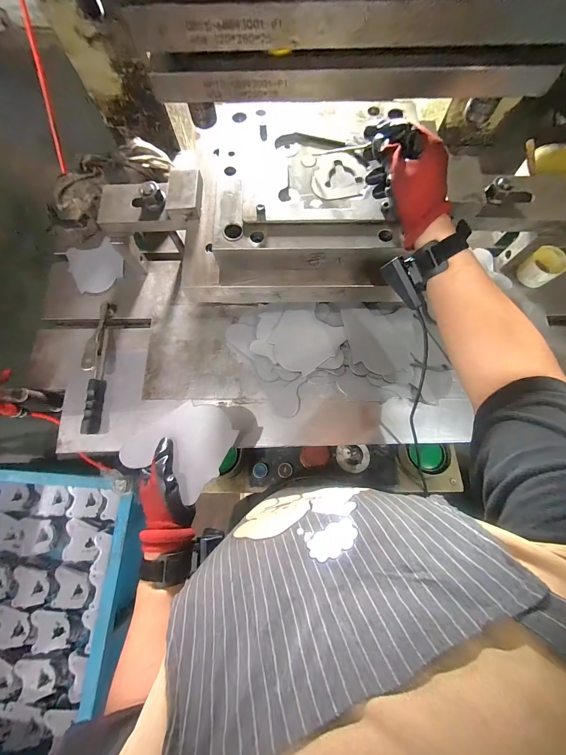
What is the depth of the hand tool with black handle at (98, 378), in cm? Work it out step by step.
Edges: (103, 303), (86, 434)
True span ≈ 25.0 cm
Span in pixels = √((103 - 86)² + (434 - 303)²) = 132 px
Focal length ≈ 300 px
Depth = focal length × true span / span in pixels = 300 × 25.0 / 132 = 56.8 cm
